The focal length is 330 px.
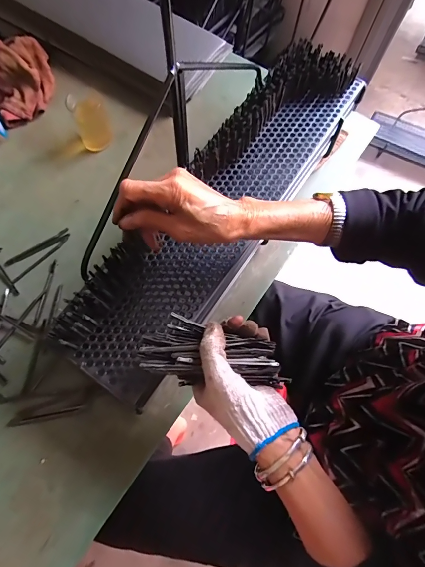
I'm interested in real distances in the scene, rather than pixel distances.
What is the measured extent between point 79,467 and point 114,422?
6.6 cm

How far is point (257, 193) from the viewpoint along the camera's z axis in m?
0.469

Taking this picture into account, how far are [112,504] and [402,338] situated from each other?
16.69 inches

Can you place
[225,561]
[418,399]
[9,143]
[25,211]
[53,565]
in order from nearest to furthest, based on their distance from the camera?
[418,399] → [53,565] → [225,561] → [25,211] → [9,143]

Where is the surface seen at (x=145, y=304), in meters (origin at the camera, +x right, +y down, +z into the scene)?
(-0.083, 0.026, 0.406)

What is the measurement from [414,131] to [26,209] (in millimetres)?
1525

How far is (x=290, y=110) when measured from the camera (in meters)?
0.512

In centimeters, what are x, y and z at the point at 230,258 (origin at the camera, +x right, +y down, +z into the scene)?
(2.4, -3.3, 43.3)

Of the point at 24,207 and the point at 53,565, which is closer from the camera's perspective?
the point at 53,565

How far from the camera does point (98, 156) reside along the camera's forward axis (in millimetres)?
583

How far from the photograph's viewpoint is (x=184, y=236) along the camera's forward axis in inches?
13.22

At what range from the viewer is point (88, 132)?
0.562m

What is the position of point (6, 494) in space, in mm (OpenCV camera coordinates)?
(-256, 262, 397)

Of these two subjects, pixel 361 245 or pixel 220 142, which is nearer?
pixel 361 245

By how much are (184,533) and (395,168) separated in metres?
1.474

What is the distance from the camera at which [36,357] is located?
458 mm

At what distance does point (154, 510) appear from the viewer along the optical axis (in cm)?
47.1

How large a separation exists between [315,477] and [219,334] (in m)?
0.154

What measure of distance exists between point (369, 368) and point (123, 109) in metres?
0.612

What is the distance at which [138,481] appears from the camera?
0.474 m

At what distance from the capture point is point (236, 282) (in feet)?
1.643

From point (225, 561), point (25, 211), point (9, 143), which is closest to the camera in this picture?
point (225, 561)

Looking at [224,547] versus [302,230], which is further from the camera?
[224,547]
